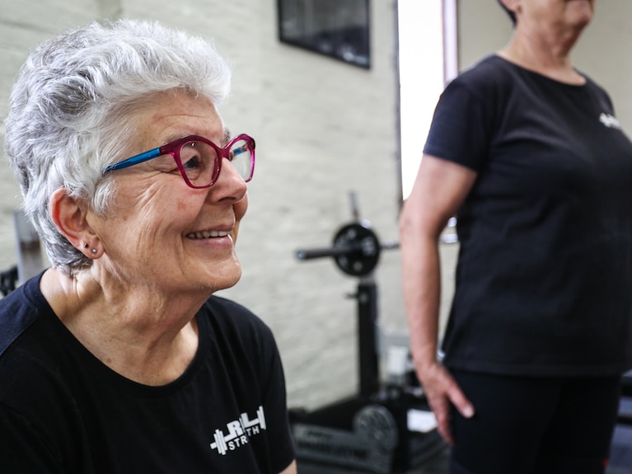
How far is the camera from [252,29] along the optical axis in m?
2.78

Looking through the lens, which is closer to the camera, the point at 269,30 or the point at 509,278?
the point at 509,278

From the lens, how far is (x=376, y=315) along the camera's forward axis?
2.67 metres

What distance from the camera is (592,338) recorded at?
1.09 metres

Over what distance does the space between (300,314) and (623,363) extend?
2134 millimetres

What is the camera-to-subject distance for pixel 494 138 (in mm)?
1136

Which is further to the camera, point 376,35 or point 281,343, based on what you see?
point 376,35

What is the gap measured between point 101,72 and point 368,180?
9.89ft

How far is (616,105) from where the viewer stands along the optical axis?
4520mm

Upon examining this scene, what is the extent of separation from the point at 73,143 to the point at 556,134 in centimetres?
79

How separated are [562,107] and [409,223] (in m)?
0.34

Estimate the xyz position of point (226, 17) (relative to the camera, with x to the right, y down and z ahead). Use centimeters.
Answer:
(-37, -90, 264)

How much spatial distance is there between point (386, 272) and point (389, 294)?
0.14 meters

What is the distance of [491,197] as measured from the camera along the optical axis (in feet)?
3.75

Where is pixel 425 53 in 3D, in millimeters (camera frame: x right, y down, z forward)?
(764, -1277, 4507)

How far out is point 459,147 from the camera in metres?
1.13

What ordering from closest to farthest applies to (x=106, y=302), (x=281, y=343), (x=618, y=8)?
(x=106, y=302)
(x=281, y=343)
(x=618, y=8)

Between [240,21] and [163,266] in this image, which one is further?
[240,21]

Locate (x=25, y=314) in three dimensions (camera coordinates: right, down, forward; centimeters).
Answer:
(-34, 9, 75)

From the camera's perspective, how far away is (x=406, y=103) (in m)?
4.01

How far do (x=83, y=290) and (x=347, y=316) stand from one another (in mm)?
2797

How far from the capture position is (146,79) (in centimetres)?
75

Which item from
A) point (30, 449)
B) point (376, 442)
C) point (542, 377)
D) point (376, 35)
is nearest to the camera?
point (30, 449)
